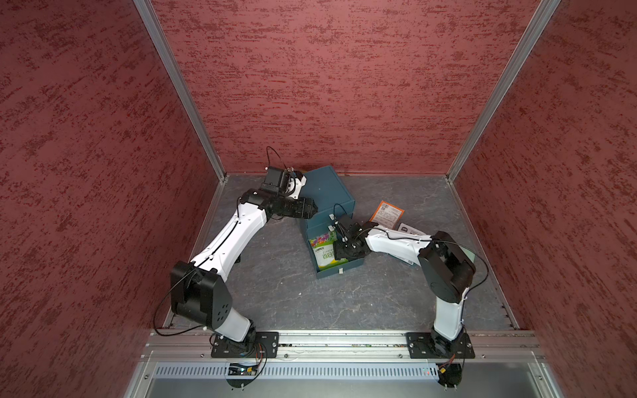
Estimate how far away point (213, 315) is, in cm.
43.5
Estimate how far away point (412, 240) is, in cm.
56.1
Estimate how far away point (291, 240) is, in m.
1.00
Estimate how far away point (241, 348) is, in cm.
68.6
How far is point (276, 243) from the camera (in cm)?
98.8
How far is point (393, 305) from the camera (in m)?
0.84
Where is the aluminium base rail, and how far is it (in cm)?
(297, 347), 76.7 cm
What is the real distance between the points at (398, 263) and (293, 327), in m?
0.45
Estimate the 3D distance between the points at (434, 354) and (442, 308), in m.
0.26
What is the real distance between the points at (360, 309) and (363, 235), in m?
0.33
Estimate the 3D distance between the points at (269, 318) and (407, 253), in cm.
53.1
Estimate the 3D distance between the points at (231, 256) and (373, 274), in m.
0.59
